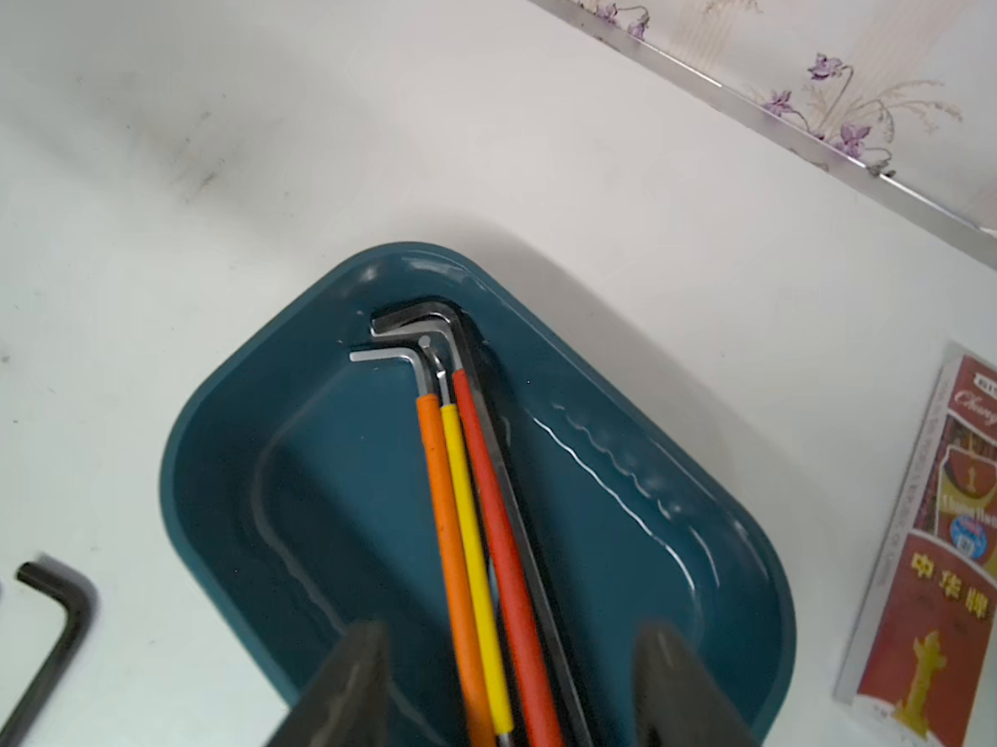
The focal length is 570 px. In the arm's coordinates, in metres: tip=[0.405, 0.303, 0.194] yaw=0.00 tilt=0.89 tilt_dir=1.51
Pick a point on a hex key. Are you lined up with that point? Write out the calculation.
Hex key: at (43, 573)
Going straight down, the gripper lands at: (465, 624)
Gap right in the picture: about -0.196 m
Gap up in the picture: about 0.017 m
Picture right, in the arm's axes = (cos(yaw), sin(yaw)) = (cos(0.00), sin(0.00)) = (1.000, 0.000)
Picture up, in the arm's axes = (-sin(yaw), cos(yaw)) = (0.000, 1.000)
Move = gap right * picture right + gap up * picture up = -0.196 * (1.000, 0.000) + 0.017 * (0.000, 1.000) = (-0.196, 0.017) m
Target = tip + move = (0.405, 0.303) + (-0.196, 0.017) = (0.209, 0.320) m
Length of the move = sqrt((-0.196)^2 + 0.017^2) = 0.197 m
Lined up (within 0.02 m)? 0.197 >= 0.02, so no
